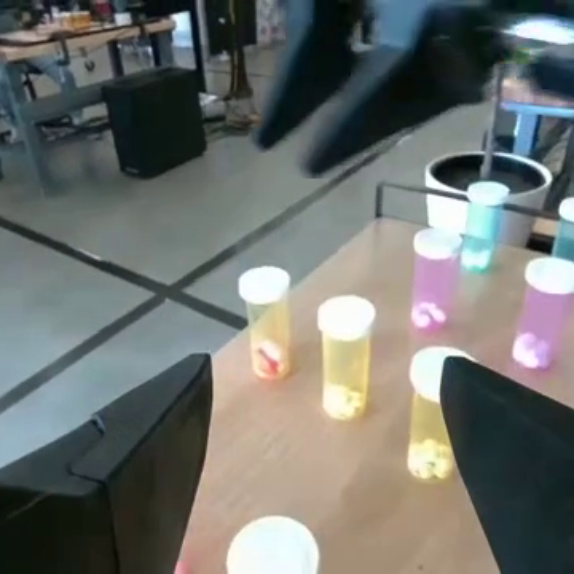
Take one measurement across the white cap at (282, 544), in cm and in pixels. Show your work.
Physical size: about 2.5 cm
Edges: (230, 544), (316, 544)
Size in the image = 316 - 230 = 86 px
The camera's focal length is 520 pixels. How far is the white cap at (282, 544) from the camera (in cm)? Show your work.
Depth = focal length * physical size / size in the image = 520 * 2.5 / 86 = 15.1 cm
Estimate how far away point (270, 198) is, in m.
2.963
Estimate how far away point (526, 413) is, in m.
0.078
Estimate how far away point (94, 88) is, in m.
3.376
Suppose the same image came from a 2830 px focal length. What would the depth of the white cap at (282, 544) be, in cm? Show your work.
Depth = focal length * physical size / size in the image = 2830 * 2.5 / 86 = 82.3 cm
